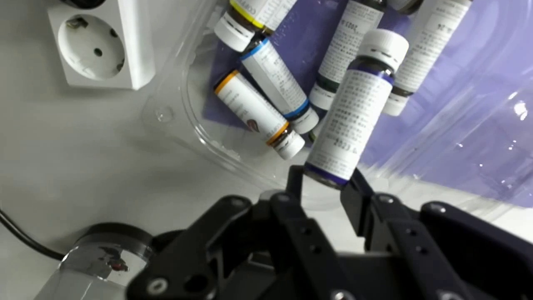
| the bottle at (365, 88) measured width | 2.4 cm |
| shallower of the bottle at (365, 88) and the white power strip | the bottle |
| true length of the bottle at (365, 88) | 8.0 cm |
| the bottle at (365, 88) to the white power strip at (102, 33) straight line | 17.5 cm |
